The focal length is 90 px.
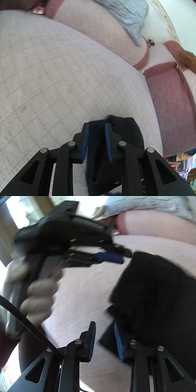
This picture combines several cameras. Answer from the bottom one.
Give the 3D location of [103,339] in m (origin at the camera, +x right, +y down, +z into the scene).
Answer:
(0.008, 0.079, 0.146)

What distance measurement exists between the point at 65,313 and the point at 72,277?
6.24 inches

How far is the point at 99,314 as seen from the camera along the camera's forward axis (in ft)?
0.61

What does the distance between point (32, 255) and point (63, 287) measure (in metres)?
0.24

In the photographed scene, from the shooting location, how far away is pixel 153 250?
282 mm

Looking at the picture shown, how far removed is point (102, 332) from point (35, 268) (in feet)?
0.48

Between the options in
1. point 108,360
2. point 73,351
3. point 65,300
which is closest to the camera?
point 73,351

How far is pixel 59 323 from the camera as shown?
0.685 ft

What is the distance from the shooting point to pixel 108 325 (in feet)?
0.54

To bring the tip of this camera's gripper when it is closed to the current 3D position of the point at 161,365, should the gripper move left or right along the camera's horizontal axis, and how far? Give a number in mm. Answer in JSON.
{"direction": "right", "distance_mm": 35}

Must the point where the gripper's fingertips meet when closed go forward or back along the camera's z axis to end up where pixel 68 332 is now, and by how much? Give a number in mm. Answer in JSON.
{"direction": "forward", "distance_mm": 58}

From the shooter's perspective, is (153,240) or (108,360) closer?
(108,360)

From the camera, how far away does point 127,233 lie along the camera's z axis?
1.671 ft

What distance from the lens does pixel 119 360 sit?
0.11m

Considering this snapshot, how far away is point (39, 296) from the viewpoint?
92 millimetres

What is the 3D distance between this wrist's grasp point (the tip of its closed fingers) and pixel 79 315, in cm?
9.1

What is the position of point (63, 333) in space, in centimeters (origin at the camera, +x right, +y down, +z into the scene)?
(-8.0, 8.8, 18.6)

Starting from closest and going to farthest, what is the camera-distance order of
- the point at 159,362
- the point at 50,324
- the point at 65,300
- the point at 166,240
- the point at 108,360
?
the point at 159,362 < the point at 108,360 < the point at 50,324 < the point at 65,300 < the point at 166,240

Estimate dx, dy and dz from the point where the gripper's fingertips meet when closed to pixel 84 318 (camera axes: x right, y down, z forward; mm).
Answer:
(-39, 7, 67)

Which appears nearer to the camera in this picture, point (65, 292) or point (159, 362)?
point (159, 362)

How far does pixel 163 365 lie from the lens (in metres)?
0.04

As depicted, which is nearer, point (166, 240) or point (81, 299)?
point (81, 299)

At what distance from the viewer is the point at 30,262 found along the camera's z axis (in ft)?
0.28

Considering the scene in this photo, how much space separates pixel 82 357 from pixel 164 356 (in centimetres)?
6.9

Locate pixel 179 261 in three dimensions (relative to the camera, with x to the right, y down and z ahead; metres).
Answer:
(0.262, -0.114, 0.199)

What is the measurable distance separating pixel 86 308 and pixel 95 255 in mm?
122

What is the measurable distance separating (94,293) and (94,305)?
3.7 cm
